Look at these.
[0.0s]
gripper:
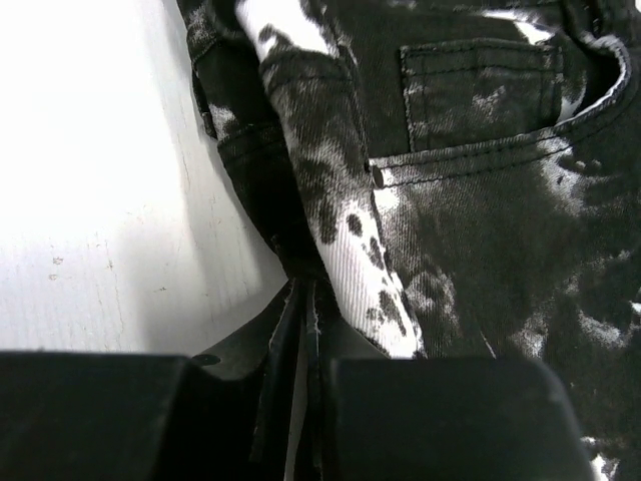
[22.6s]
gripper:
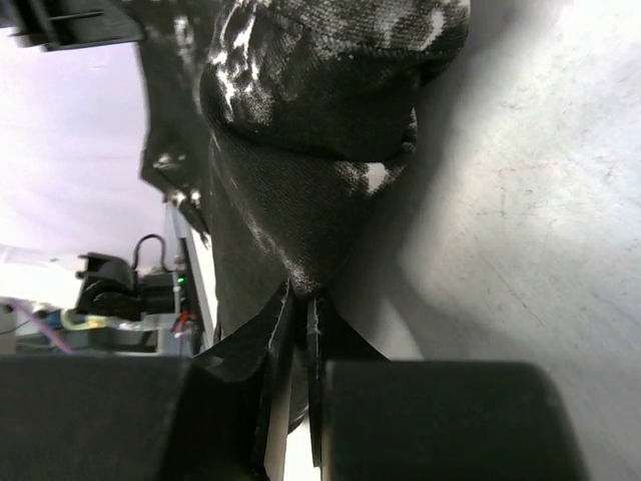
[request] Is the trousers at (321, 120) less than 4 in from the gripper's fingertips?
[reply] Yes
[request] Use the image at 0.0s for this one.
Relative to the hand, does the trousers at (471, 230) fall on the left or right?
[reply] Right
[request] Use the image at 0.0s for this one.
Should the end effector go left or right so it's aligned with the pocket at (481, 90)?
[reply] Right
